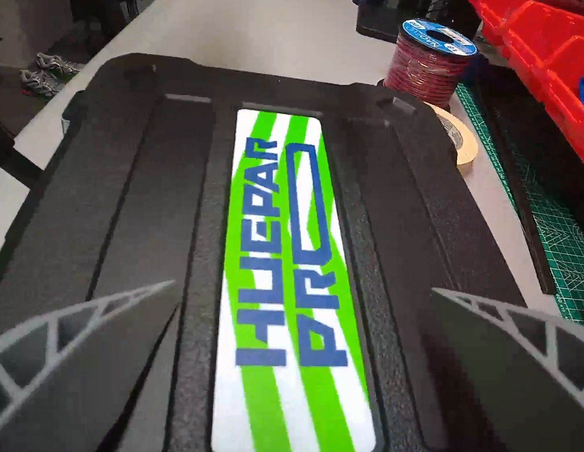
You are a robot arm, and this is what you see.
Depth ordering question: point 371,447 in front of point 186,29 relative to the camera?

Yes

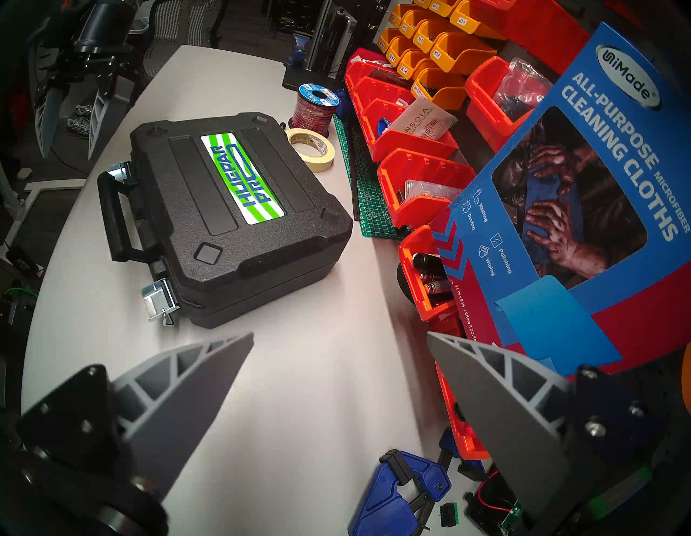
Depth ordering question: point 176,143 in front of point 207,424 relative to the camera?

No

